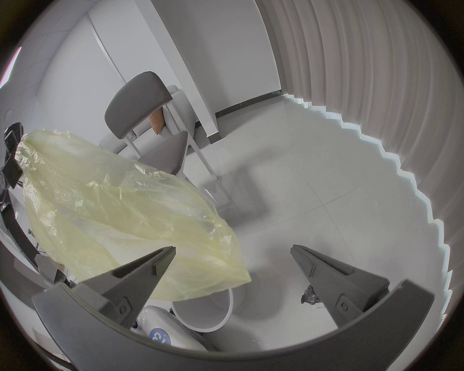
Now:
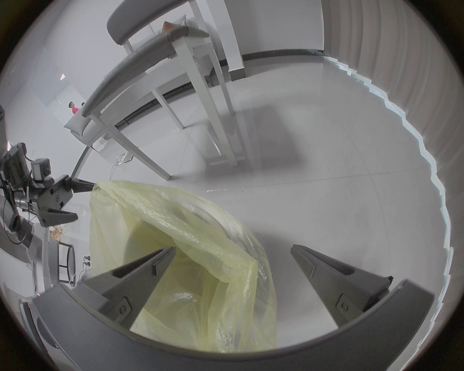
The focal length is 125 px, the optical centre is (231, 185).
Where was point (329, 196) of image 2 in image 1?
[291, 231]
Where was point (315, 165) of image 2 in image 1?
[278, 211]
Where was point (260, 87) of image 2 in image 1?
[234, 148]
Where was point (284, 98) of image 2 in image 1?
[252, 157]
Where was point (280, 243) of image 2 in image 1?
[263, 269]
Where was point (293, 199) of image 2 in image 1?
[266, 239]
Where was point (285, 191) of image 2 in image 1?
[260, 235]
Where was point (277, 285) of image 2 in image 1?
[267, 297]
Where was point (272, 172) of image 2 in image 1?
[250, 223]
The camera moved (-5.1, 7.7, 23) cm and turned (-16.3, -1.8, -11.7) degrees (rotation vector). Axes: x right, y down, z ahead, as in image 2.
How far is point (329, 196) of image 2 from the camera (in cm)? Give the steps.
Same point in image 1: (291, 231)
Lens distortion: too large to triangulate
Estimated depth ≈ 33.3 cm
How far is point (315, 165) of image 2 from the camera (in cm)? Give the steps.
Same point in image 1: (278, 211)
Lens distortion: too large to triangulate
Estimated depth ≈ 39.2 cm
